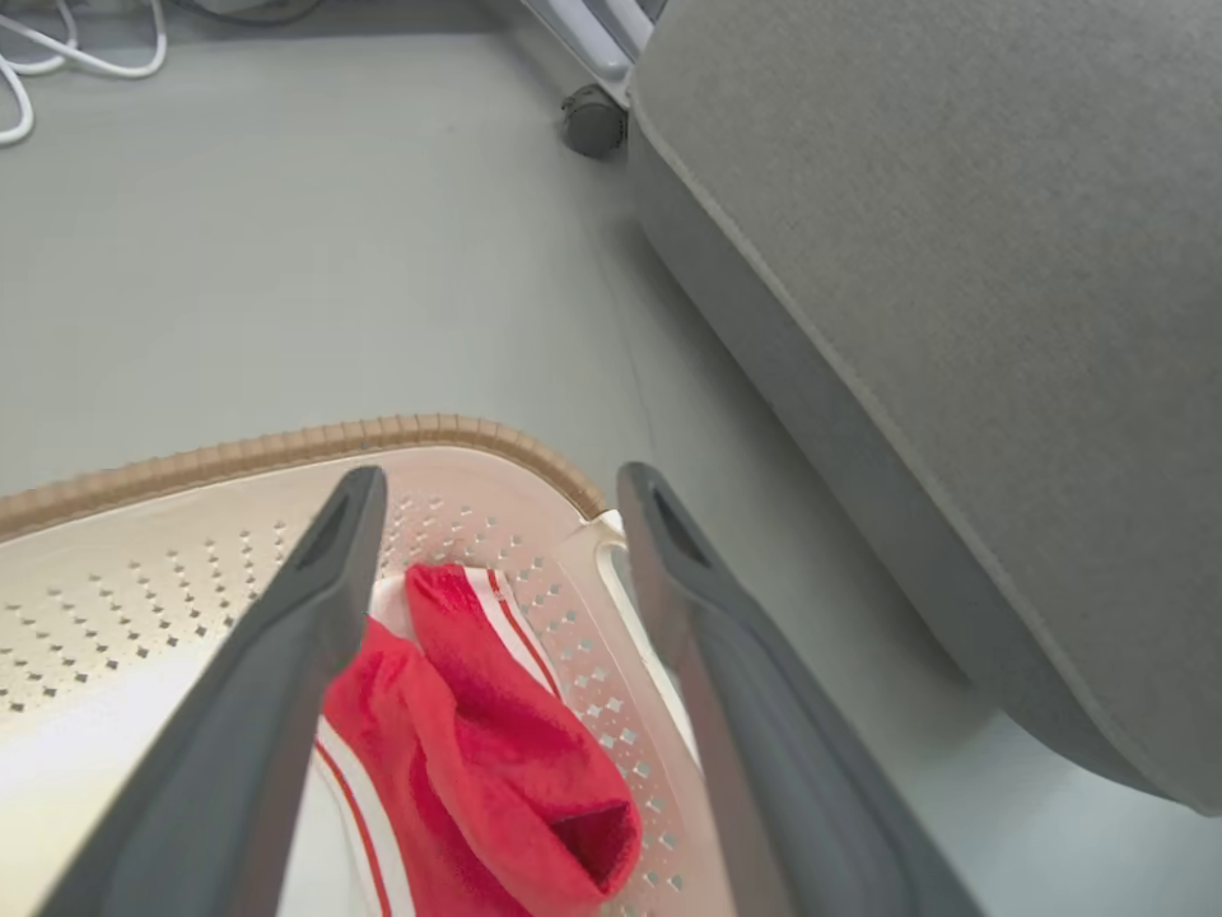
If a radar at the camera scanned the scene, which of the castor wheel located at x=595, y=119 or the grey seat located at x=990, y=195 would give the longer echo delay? The castor wheel
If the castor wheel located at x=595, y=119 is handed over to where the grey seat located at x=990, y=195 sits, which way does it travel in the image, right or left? Right
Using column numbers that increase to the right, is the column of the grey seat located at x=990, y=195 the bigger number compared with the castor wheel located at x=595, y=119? Yes
